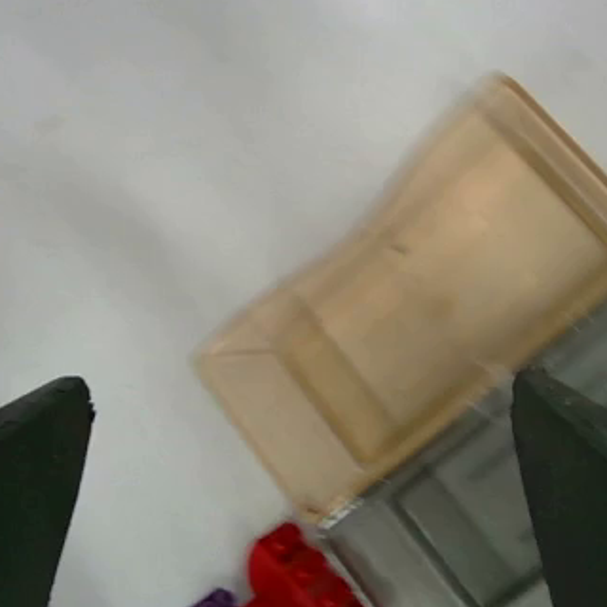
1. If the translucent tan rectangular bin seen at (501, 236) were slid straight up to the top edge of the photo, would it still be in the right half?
Yes.
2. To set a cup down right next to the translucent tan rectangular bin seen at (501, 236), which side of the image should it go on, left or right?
Right.
